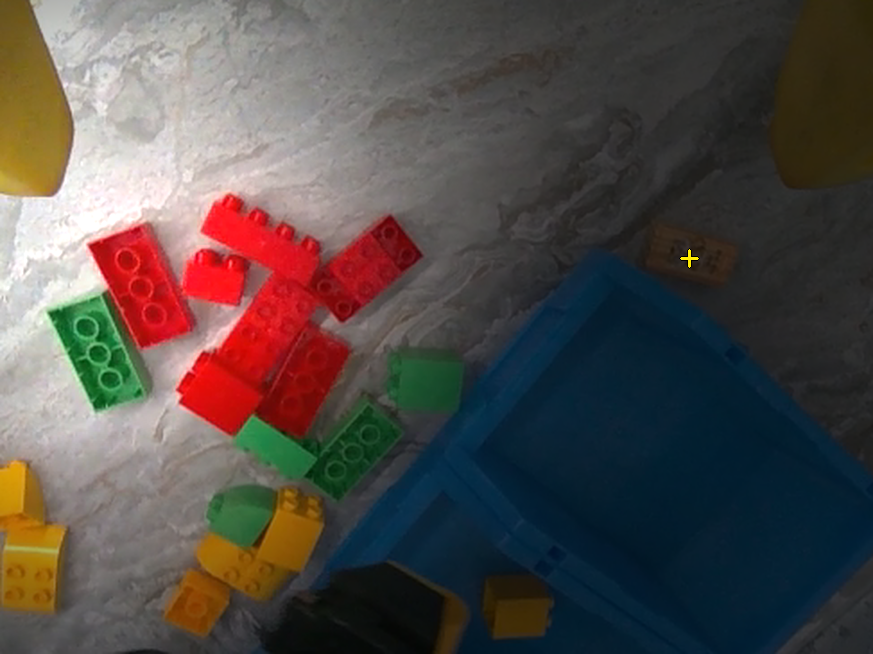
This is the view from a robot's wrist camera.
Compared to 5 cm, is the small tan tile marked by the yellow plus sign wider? nope
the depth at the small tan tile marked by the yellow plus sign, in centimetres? 44.6 cm
